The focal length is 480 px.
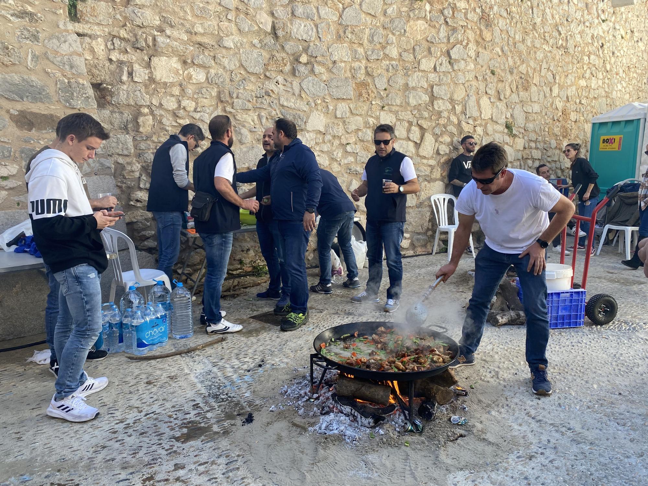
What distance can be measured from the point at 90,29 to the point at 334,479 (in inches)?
203

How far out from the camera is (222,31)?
6070 mm

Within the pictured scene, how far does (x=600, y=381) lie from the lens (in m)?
3.51

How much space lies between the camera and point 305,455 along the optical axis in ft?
8.70

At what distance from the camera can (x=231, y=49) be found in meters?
6.15

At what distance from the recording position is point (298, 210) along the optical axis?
4.69m

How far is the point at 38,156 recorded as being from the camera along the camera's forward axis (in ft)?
9.66

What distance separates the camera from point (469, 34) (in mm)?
8484

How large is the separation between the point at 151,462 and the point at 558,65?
1104 centimetres

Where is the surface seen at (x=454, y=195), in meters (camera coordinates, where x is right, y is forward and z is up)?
(2.28, 8.49, 0.83)

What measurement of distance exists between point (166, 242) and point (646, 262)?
4217 millimetres

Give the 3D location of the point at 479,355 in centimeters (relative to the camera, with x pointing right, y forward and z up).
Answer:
(129, 403, -93)

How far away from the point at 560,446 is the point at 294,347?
87.7 inches

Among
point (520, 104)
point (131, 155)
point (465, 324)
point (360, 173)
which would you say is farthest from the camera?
point (520, 104)

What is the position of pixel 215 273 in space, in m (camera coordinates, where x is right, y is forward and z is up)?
(-1.01, 4.55, -0.29)

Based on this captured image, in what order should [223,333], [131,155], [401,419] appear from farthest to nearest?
[131,155] → [223,333] → [401,419]

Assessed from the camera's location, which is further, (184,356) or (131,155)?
(131,155)

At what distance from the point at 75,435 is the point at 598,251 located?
27.5ft

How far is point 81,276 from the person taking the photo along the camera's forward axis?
2.99 m

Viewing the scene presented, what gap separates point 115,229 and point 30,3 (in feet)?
7.38

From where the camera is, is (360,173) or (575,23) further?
(575,23)

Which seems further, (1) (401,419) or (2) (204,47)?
(2) (204,47)

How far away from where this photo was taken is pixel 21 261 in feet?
12.5
